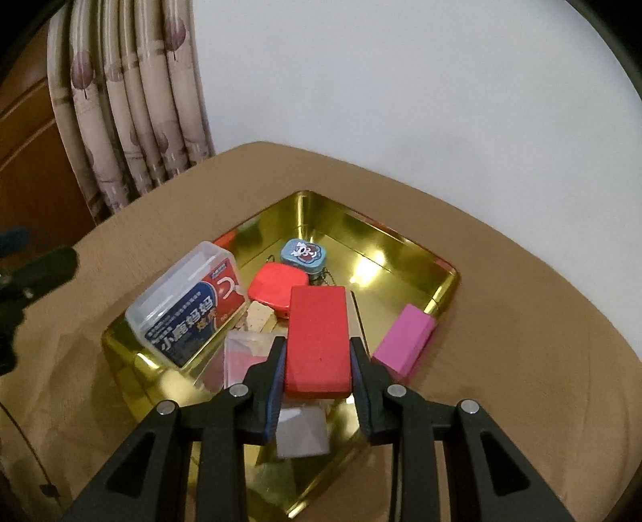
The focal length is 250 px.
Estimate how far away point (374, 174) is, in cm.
41.3
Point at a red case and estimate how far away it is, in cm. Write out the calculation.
Position in the image: (317, 354)
Endpoints: (287, 342), (349, 342)
Size in pixels = 349 - 287 = 62 px
True size ~ 3.0 cm
Depth = focal length * true size / size in pixels = 250 * 3.0 / 62 = 12.1 cm
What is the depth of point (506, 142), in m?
0.21
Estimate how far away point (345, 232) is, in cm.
25.1
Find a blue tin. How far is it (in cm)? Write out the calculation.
Position in the image: (301, 254)
Endpoints: (285, 245), (324, 267)
Size in pixels = sqrt((324 - 285)**2 + (267 - 245)**2) = 45 px
True size ~ 4.4 cm
Depth = focal length * true size / size in pixels = 250 * 4.4 / 45 = 24.4 cm
